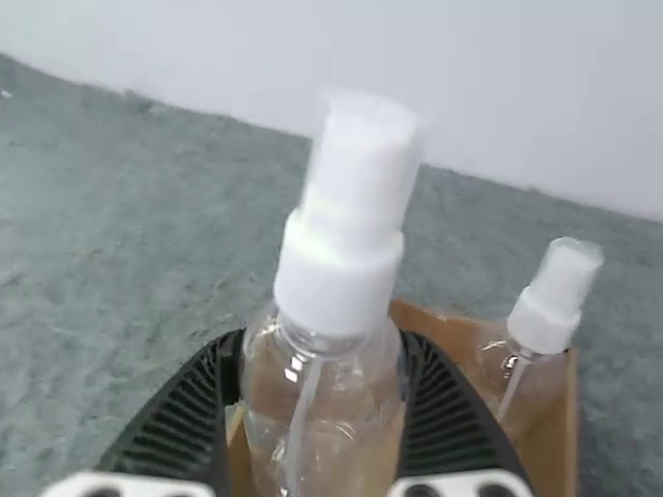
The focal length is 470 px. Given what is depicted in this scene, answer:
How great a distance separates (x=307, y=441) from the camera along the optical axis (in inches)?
4.58

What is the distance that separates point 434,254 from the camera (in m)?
0.47

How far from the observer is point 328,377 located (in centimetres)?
10.8

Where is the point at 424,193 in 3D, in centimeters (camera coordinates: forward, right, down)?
(53.4, 9.6, -6.4)

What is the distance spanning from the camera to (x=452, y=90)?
0.51m

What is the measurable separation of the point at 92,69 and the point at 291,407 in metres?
0.69

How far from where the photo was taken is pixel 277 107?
592mm

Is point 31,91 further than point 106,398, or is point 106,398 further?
point 31,91

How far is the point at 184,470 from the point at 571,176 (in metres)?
0.54

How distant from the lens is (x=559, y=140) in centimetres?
50.3

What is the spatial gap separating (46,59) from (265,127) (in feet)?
1.13

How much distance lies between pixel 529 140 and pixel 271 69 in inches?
12.15

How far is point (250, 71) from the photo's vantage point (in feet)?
1.88

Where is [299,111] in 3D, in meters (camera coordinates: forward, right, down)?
(0.587, -0.051, -0.173)

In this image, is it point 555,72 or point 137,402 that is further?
point 555,72

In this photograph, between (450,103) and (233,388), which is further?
(450,103)

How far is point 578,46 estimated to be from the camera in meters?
0.44
